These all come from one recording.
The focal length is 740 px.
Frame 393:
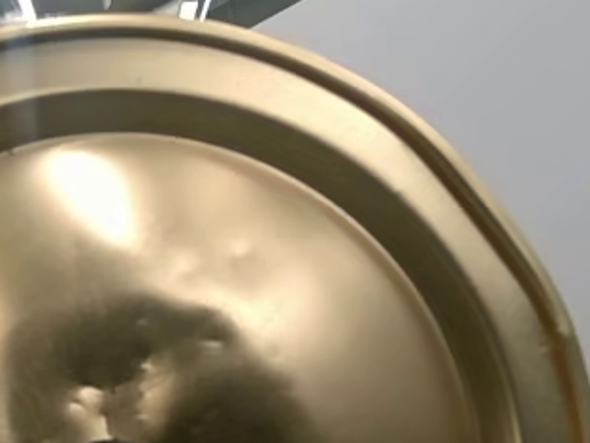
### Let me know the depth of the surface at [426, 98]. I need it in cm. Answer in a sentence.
The depth of the surface at [426, 98] is 54.1 cm.

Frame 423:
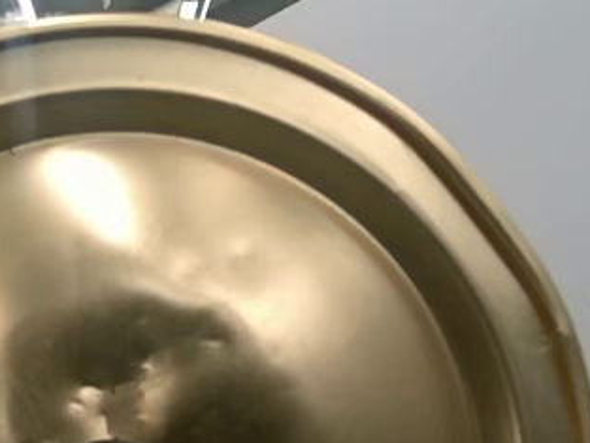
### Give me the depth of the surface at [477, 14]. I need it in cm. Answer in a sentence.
Measured from the camera, the surface at [477, 14] is 56.0 cm away.

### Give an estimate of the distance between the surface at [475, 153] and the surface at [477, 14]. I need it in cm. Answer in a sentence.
distance from the surface at [475, 153] to the surface at [477, 14] is roughly 10.4 cm

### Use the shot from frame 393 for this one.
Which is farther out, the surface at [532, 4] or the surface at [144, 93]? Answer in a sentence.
Between the surface at [532, 4] and the surface at [144, 93], the more distant from the lens is the surface at [532, 4].

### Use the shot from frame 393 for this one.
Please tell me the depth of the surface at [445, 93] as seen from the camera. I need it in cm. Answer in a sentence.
The surface at [445, 93] sits 54.3 cm from the camera.

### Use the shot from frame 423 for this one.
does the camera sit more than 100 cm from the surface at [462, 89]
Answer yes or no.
No.

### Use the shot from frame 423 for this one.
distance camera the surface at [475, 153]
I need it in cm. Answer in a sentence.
The photo places the surface at [475, 153] at a depth of 53.4 cm.

